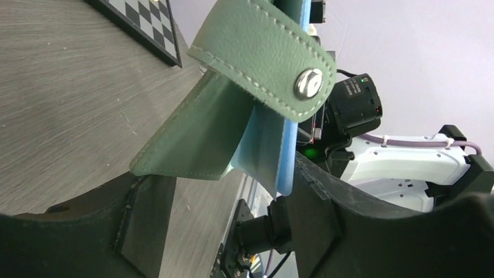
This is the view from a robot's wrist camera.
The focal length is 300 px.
1. how big is the green snap strap located at column 252, row 45 lengthwise
42 millimeters
2. How wide is the green snap strap located at column 252, row 45 from the gripper's point of view?
23 millimeters
